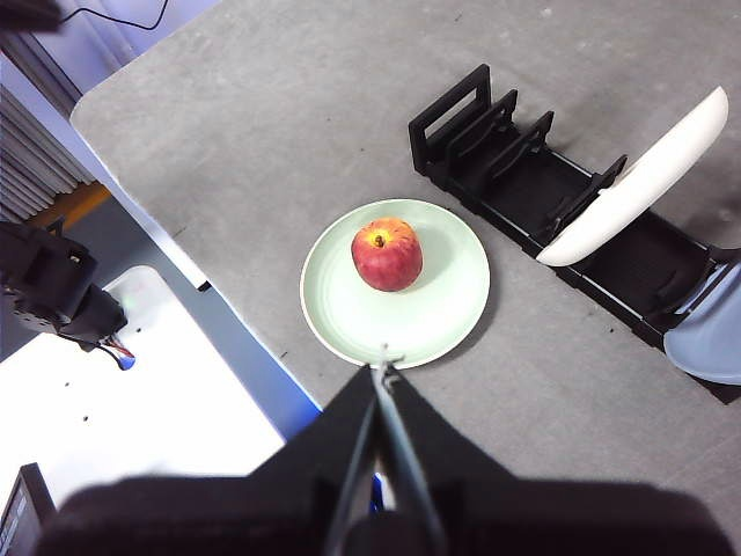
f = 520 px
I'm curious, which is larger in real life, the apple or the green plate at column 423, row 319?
green plate
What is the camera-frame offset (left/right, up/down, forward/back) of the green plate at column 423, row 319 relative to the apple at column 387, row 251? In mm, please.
right 38, down 69, forward 39
